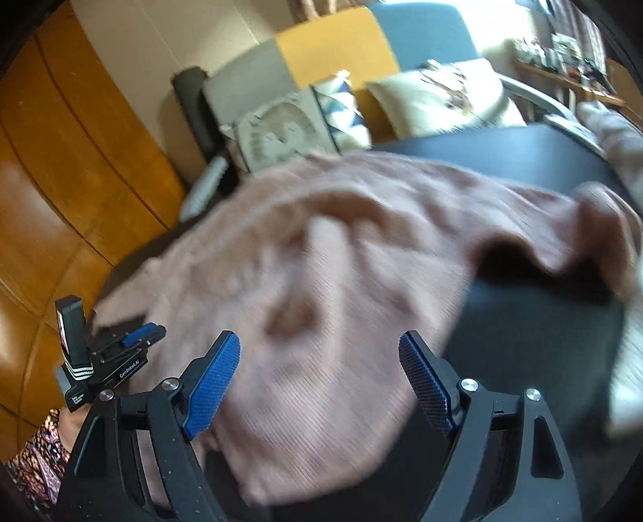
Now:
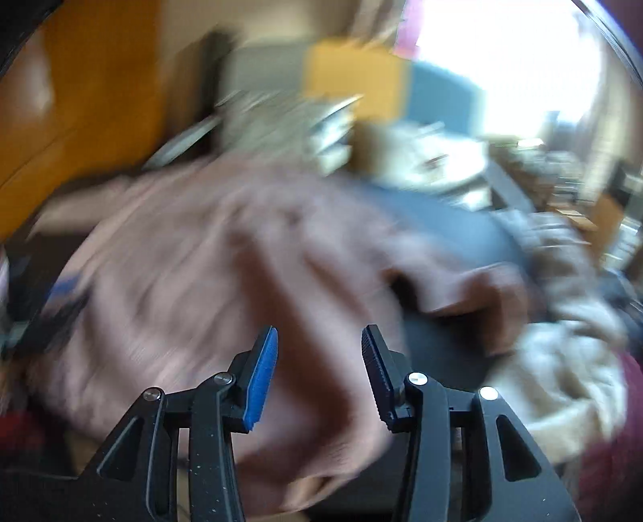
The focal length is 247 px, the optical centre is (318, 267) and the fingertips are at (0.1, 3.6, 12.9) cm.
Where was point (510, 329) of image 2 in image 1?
[632, 259]
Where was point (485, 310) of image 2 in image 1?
[604, 243]
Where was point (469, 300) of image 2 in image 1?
[584, 235]
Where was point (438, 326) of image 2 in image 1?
[562, 281]
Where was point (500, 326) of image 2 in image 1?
[625, 257]
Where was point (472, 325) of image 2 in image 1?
[596, 266]
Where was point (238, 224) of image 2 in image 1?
[296, 230]
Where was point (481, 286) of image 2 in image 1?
[590, 214]
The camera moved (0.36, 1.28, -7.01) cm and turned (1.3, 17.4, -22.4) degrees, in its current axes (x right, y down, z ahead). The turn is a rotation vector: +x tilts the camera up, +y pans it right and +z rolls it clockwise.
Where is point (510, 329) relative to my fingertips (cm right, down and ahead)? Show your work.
Same point in image 1: (632, 259)
Lens distortion: too large to triangulate
Estimated depth ≈ 22.6 cm
Right of the camera ≈ 23.5 cm
Down from the camera ≈ 7.7 cm
From the fingertips = (right, down, depth) - fingertips = (23.5, 7.7, 22.6) - (0.1, 3.6, 12.9) = (23.4, 4.1, 9.7) cm
If I closed now, would that point be between the fingertips? no
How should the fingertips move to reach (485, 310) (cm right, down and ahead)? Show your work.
Same point in image 1: (604, 243)
Lens distortion: too large to triangulate
Estimated depth ≈ 24.6 cm
Right of the camera ≈ 20.3 cm
Down from the camera ≈ 5.3 cm
From the fingertips = (right, down, depth) - fingertips = (20.3, 5.3, 24.6) - (0.1, 3.6, 12.9) = (20.2, 1.7, 11.7) cm
If I closed now, would that point be between the fingertips? no
